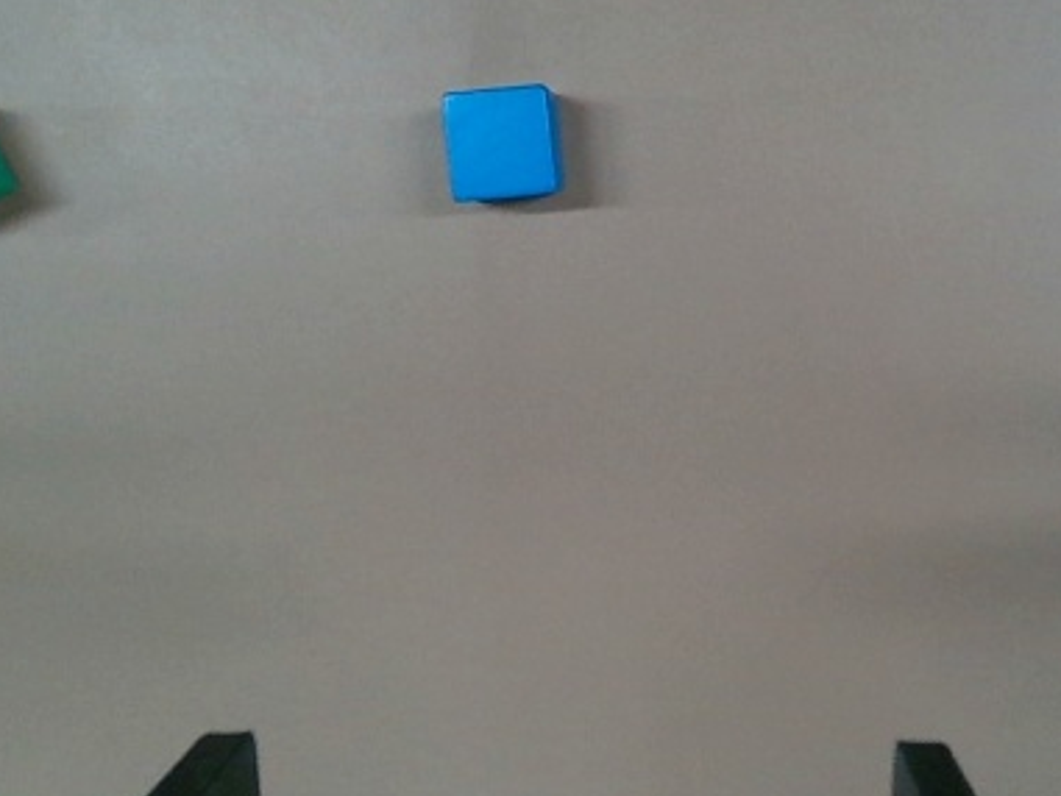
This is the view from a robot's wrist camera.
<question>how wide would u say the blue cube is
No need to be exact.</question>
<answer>2 inches</answer>
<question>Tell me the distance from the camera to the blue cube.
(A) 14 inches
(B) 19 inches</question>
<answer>B</answer>
